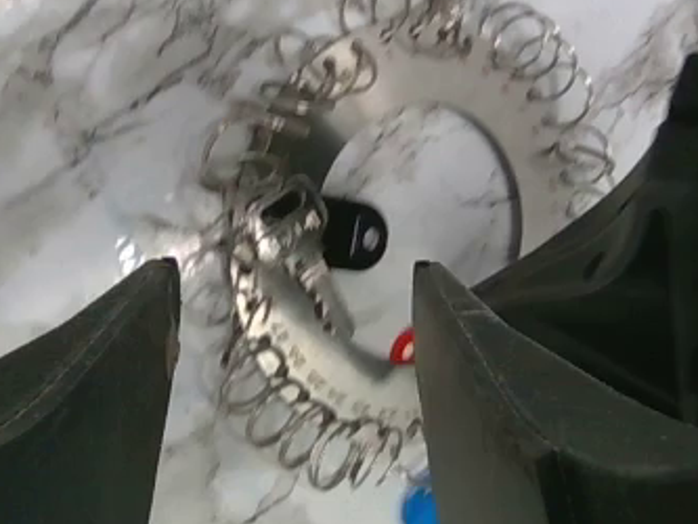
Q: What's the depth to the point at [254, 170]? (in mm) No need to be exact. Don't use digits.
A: two hundred thirty-eight millimetres
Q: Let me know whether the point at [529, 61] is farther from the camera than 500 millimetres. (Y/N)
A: N
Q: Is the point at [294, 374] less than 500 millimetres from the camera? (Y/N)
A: Y
